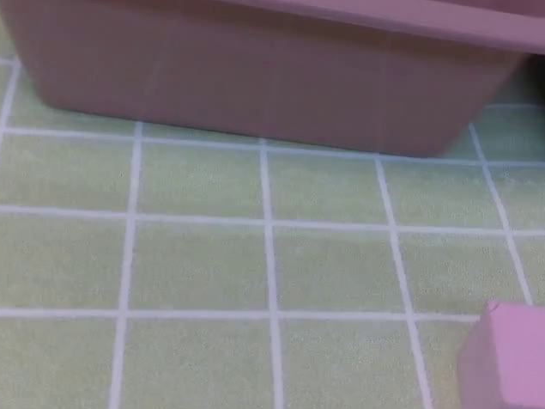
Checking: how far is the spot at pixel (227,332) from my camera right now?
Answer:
26.1 centimeters
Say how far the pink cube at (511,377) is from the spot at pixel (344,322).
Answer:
6.7 centimeters
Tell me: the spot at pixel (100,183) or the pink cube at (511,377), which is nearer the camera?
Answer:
the pink cube at (511,377)
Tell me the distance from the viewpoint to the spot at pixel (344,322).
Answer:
27.0 centimeters
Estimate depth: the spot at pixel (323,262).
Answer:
28.6 centimeters
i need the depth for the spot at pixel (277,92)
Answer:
29.0 centimeters
